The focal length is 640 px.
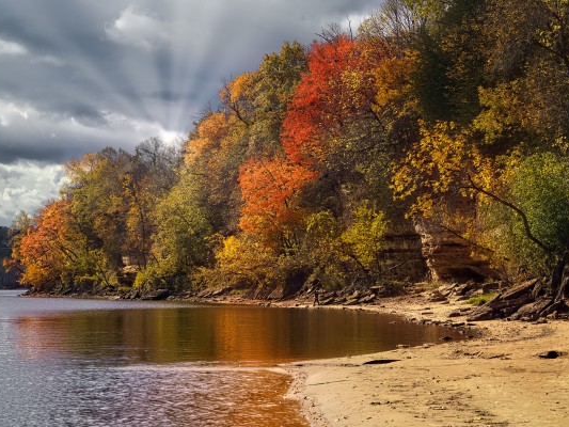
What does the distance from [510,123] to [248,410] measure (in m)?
28.5

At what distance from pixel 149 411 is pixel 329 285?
39449 millimetres

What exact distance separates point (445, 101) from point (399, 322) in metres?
17.7

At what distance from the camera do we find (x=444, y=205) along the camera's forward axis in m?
42.8

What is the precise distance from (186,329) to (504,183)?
19102mm

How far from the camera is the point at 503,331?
25547 mm

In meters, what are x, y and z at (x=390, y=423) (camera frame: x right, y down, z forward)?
(1.96, 3.90, 11.92)

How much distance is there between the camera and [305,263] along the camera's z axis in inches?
2234

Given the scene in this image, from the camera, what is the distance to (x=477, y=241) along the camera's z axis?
39.2m

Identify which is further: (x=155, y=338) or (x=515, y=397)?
(x=155, y=338)

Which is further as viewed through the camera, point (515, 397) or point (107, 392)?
point (107, 392)

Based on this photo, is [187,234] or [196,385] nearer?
[196,385]

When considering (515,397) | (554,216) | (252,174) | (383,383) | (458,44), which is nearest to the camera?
(515,397)

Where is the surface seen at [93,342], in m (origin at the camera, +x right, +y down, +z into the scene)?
(-9.05, 6.09, 30.08)

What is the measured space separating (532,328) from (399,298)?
20.8 m

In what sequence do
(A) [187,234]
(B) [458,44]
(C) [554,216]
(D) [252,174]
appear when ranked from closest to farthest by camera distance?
1. (C) [554,216]
2. (B) [458,44]
3. (D) [252,174]
4. (A) [187,234]

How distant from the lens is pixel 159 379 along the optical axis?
19.1 metres

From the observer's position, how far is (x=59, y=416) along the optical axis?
14.8m

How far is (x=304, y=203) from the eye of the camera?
59.7m

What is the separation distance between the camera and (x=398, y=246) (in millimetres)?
51248

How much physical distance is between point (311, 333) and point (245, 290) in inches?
1389

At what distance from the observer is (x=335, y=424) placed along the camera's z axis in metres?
12.6

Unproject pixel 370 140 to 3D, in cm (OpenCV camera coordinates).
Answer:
(690, -584, 5117)
